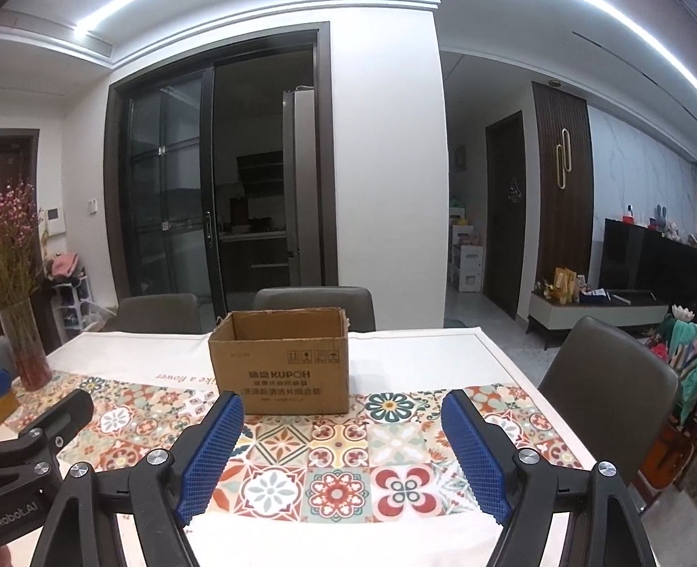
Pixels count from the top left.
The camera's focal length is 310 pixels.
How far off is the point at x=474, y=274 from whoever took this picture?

about 12.0 feet

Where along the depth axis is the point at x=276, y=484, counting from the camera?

about 1.1 feet

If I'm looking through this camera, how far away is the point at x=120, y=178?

about 5.2 feet

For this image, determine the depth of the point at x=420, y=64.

about 4.4 feet

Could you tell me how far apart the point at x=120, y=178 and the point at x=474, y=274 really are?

about 12.5 feet

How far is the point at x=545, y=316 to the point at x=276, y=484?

about 8.1 feet

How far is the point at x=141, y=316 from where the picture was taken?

about 2.9 feet

